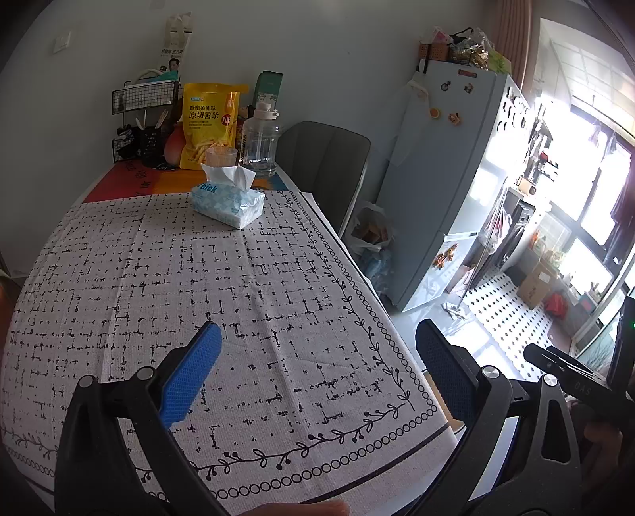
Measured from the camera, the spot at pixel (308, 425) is 8.6 inches away.
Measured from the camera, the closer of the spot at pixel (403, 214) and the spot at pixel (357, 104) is the spot at pixel (357, 104).
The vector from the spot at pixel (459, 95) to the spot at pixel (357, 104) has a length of 20.4 inches.
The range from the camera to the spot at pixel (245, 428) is 7.8 inches.
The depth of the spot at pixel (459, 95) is 32.3 inches.
